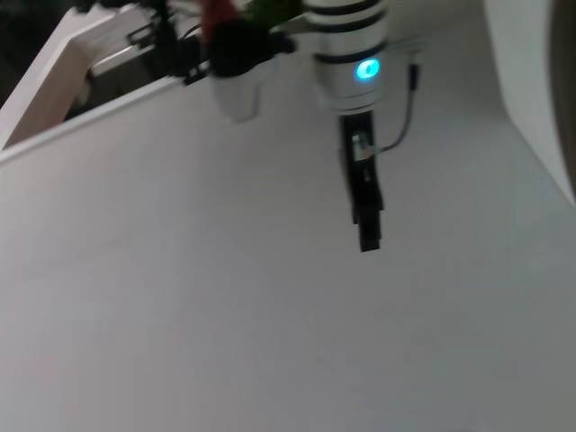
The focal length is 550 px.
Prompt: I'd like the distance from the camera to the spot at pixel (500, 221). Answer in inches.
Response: Around 20.6 in.

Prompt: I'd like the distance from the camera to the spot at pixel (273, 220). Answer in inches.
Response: Around 25.4 in.

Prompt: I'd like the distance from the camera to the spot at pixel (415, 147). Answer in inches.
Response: Around 24.7 in.

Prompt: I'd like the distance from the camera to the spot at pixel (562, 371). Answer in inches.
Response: Around 16.6 in.

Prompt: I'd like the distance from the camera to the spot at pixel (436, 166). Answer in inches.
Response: Around 23.6 in.

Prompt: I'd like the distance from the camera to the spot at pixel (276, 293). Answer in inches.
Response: Around 22.7 in.

